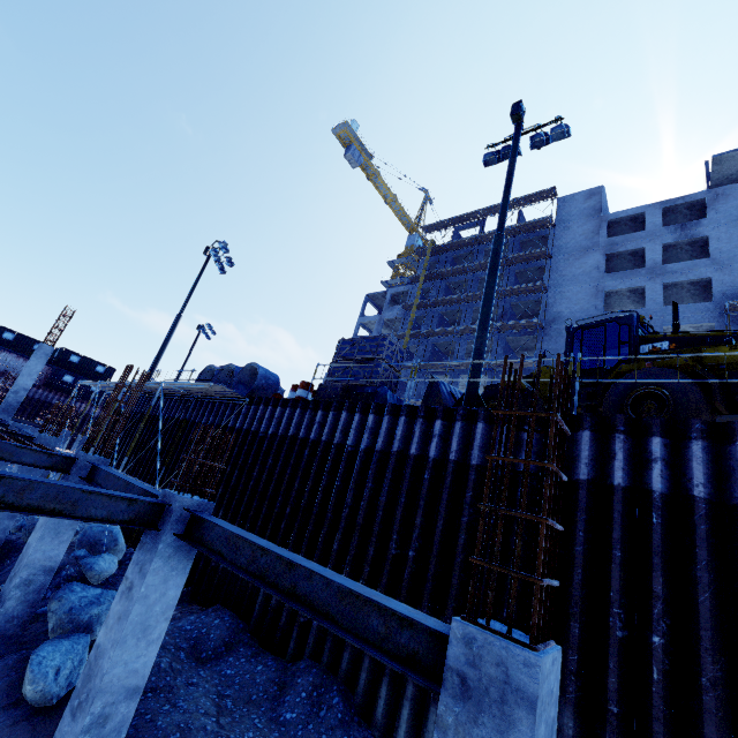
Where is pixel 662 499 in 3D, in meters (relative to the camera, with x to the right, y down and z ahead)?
(4.54, 2.02, 5.70)

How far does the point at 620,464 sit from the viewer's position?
619 cm

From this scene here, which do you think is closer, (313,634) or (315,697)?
(315,697)

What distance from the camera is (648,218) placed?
107 feet

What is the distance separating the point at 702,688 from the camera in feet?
15.4

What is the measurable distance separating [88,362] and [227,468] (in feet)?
146

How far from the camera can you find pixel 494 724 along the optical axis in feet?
7.54

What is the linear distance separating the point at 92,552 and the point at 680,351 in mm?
18087

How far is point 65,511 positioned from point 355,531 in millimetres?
5663

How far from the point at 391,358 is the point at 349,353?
5.08 ft

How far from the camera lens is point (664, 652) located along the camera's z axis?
5020 mm

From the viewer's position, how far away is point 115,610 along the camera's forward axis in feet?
17.0

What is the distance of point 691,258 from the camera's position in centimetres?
3216

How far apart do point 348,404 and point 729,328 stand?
28.2 metres

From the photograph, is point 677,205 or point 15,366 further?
point 15,366

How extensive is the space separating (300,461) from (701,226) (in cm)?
3724

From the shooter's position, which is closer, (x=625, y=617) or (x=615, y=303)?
(x=625, y=617)

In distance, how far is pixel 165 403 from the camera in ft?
59.0

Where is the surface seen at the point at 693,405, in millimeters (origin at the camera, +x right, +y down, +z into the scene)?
(6629, 742, 7535)

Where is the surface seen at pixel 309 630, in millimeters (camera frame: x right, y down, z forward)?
(-1348, 5928, 8375)

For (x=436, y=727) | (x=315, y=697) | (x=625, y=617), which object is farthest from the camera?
(x=315, y=697)

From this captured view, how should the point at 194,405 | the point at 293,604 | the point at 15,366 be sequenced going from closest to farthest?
the point at 293,604
the point at 194,405
the point at 15,366

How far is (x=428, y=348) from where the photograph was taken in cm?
4084
